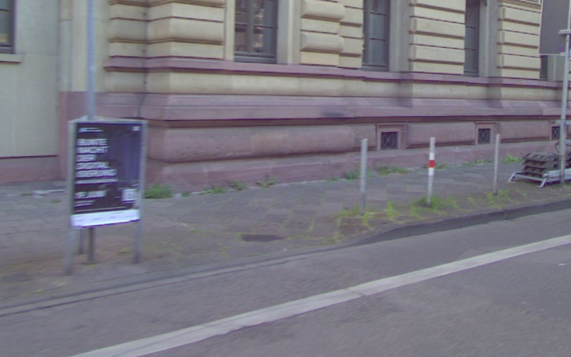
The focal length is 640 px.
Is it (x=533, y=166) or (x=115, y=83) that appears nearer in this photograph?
(x=115, y=83)

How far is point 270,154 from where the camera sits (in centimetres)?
1003

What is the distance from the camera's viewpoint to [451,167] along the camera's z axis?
12265 millimetres

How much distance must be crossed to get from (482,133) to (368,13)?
391 centimetres

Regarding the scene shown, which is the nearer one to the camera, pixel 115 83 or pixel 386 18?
pixel 115 83

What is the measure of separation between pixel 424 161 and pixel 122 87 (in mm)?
6086

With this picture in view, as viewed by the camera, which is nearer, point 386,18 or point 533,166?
point 533,166

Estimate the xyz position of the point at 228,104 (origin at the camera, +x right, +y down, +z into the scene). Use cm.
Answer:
(-83, -105, 939)

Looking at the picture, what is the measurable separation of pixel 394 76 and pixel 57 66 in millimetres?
6300

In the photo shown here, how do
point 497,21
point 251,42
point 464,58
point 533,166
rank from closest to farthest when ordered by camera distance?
point 533,166 → point 251,42 → point 464,58 → point 497,21

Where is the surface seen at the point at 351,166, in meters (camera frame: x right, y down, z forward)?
(1.14, -0.20, 10.93)

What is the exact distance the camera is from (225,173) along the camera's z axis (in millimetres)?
9419

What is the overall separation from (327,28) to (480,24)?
18.3ft

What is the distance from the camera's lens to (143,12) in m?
9.42

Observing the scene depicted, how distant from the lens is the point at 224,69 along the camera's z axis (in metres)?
9.43

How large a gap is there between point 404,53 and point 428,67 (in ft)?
1.79

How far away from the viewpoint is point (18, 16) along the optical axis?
9.20 meters

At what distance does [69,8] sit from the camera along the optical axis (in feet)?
30.8

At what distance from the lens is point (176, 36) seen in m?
8.96

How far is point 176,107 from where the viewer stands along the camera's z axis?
884 cm

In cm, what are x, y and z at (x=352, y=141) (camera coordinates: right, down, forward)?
(115, -61, 1090)

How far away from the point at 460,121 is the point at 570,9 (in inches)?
123

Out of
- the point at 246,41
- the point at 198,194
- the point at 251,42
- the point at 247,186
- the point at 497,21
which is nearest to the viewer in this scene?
the point at 198,194
